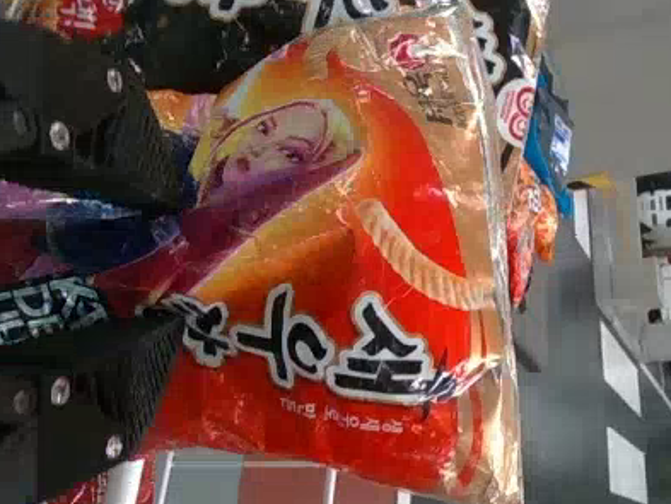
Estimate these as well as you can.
Q: What's the depth of the point at (x=606, y=79) in this frame? [cm]
A: 173.0 cm
Q: Roughly how far is the point at (x=509, y=60) from the point at (x=144, y=76) in the actual scene? [cm]
A: 13.4 cm
Q: Depth-wise, the point at (x=265, y=31) or the point at (x=589, y=82): which comes first?
A: the point at (x=265, y=31)
Q: Depth of the point at (x=509, y=60) from the viewer? [cm]
A: 23.9 cm
